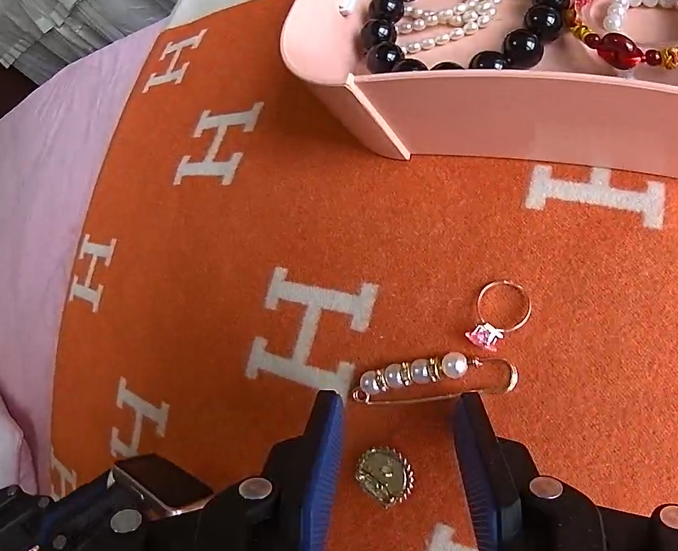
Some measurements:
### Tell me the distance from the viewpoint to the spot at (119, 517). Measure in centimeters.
About 6.9 cm

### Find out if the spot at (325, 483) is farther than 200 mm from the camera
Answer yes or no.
No

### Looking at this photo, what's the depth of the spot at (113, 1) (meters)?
About 1.085 m

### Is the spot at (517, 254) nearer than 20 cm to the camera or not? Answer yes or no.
Yes

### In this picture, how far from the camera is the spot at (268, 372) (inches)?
About 6.4 in

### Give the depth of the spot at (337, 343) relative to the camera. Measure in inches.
About 5.9 in

